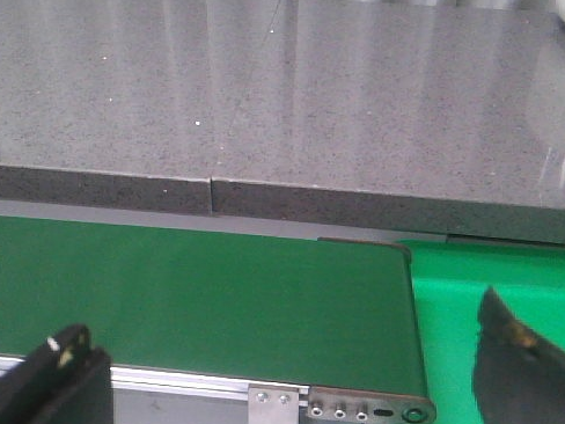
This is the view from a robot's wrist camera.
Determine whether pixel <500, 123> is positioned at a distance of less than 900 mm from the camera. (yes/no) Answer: Yes
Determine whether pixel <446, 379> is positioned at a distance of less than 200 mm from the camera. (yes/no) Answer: No
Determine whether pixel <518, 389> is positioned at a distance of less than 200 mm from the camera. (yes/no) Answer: Yes
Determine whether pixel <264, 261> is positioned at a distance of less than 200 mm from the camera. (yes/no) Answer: No
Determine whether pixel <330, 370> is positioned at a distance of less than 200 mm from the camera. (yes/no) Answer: No
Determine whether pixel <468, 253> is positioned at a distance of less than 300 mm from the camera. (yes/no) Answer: No
